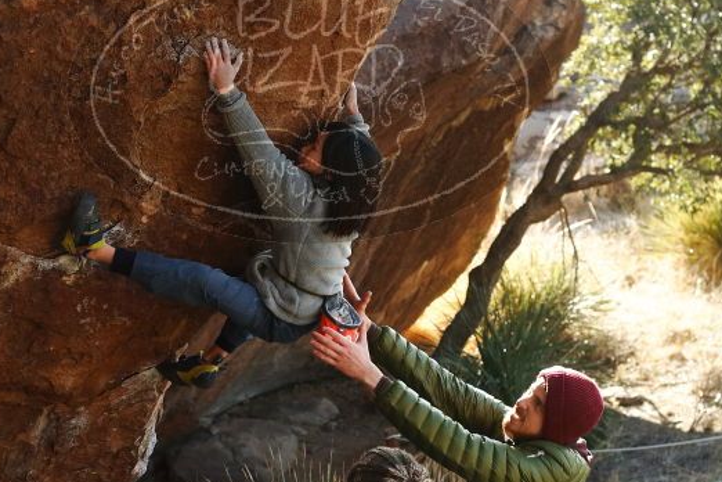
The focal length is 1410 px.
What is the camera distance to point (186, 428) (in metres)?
9.23

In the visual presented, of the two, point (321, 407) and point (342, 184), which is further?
point (321, 407)

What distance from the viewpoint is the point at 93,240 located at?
15.9 ft

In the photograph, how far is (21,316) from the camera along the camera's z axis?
5061 millimetres

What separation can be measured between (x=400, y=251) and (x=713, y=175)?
2.92 m

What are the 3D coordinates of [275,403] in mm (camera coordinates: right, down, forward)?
(-632, 1206, 10484)

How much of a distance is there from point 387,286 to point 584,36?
3232 millimetres

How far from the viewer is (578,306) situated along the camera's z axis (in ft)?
39.1

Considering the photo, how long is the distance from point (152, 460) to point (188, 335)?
3807 mm

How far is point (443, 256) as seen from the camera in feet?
34.2

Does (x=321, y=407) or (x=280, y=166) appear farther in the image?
(x=321, y=407)

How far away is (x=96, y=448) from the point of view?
19.0ft

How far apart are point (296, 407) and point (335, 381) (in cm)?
64

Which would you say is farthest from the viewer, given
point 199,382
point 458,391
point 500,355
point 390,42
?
point 500,355

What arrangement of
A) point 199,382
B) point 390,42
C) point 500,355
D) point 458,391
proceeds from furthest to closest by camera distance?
point 500,355, point 390,42, point 199,382, point 458,391

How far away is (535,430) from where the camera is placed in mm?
4209

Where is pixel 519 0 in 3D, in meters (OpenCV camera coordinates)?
(0.94, -1.43, 8.46)

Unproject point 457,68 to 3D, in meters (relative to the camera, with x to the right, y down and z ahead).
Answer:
(0.53, -0.95, 7.81)

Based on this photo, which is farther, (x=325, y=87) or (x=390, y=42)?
(x=390, y=42)

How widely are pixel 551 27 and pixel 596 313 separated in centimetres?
418

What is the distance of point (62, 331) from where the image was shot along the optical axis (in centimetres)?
516

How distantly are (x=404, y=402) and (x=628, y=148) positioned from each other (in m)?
7.54

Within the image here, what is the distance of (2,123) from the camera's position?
4.66 meters
